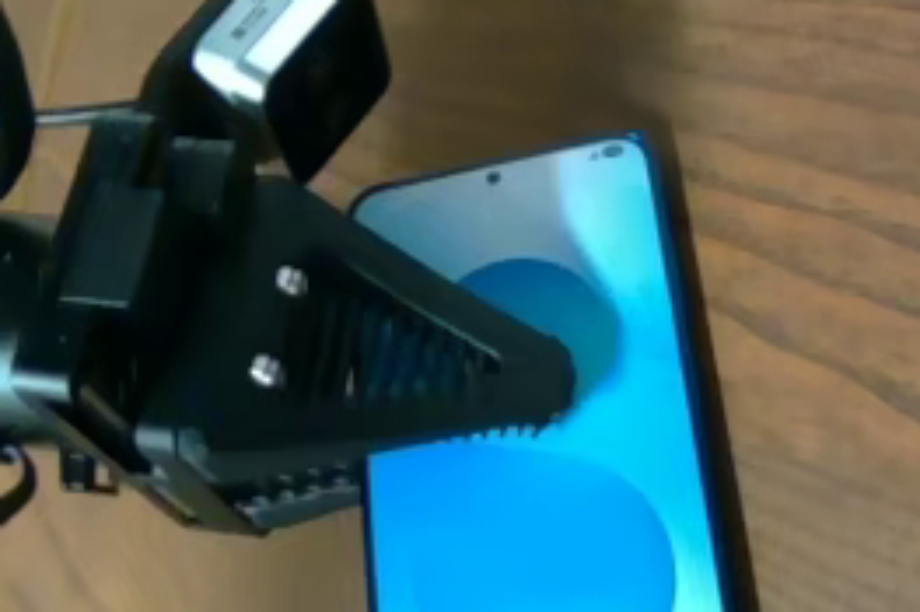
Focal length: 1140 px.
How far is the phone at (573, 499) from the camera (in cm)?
23.8
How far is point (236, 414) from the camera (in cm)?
23.3
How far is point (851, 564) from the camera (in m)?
0.209
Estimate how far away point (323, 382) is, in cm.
23.9
